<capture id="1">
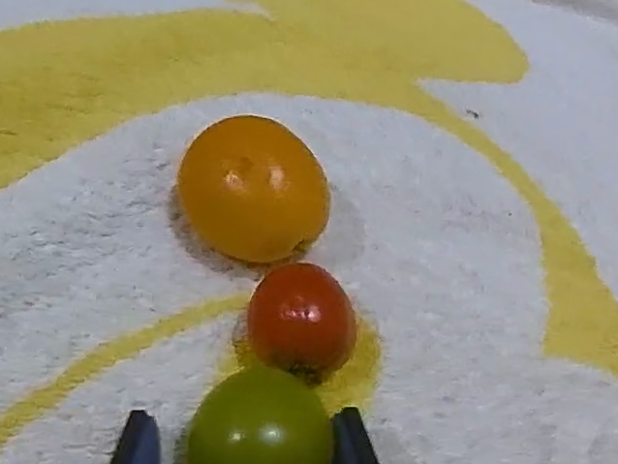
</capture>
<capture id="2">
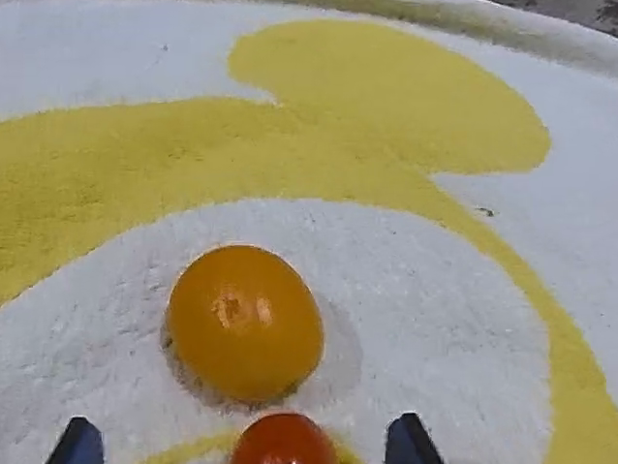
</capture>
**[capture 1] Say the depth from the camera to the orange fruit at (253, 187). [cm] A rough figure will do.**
approx. 15 centimeters

